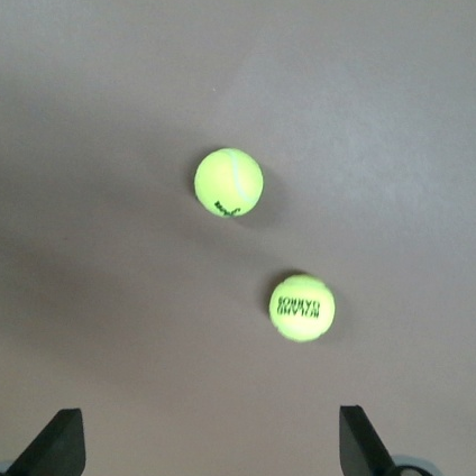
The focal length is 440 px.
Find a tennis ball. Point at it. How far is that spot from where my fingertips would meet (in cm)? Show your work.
Where the fingertips would meet: at (212, 414), depth ~ 16.4 cm
Tennis ball: at (229, 176), depth ~ 40.7 cm
Forward = object depth - fingertip depth = 40.7 - 16.4 = 24.3 cm
Right of the fingertips ~ 0.0 cm
Down from the fingertips ~ -13.4 cm
Straight-line distance = sqrt(forward**2 + right**2 + down**2) = sqrt(24.3**2 + 0.0**2 + (-13.4)**2) = 27.7 cm
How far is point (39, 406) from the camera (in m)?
0.55
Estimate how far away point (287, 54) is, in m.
0.43
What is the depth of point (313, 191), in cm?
46.1
